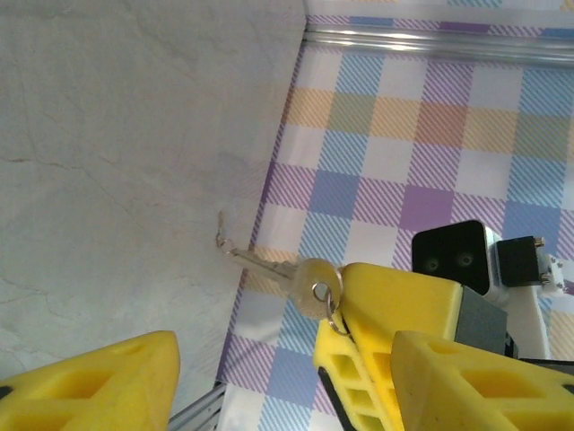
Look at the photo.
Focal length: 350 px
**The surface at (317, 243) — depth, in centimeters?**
68.4

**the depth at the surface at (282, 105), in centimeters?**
66.2

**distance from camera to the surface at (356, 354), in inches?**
4.4

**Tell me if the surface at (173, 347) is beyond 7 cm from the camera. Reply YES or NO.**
YES.

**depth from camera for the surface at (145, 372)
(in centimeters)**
7.3

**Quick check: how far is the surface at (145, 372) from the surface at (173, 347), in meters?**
0.017

